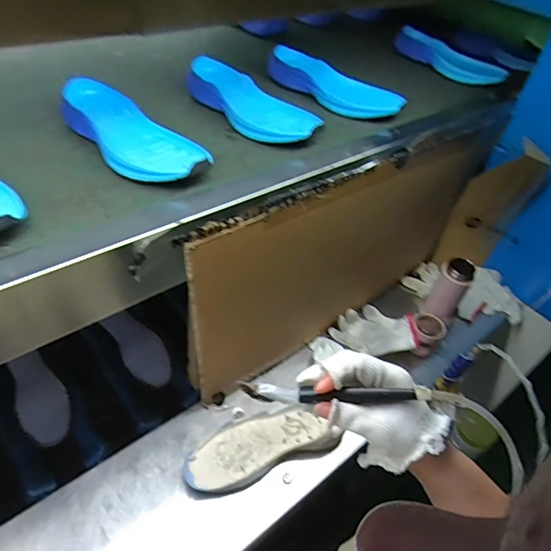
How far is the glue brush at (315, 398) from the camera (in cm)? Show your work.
Edge pixels: (244, 392), (429, 397)
Real span across the line of sight ~ 16.3 cm
Span in pixels = sqrt((429 - 244)**2 + (397 - 392)**2) = 185 px
Focal length ~ 430 px
Distance from the camera = focal length * real span / span in pixels = 430 * 16.3 / 185 = 37.9 cm
